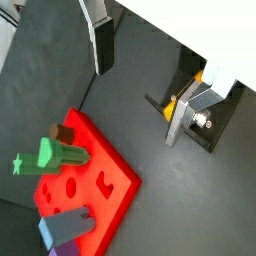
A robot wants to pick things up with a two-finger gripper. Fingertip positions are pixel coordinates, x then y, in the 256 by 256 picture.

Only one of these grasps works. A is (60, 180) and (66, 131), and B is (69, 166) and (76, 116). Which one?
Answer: A

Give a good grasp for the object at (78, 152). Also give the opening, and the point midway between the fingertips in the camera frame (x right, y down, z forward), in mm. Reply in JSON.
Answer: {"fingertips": [[57, 175], [61, 133]], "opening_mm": 62, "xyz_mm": [-127, 37, 303]}

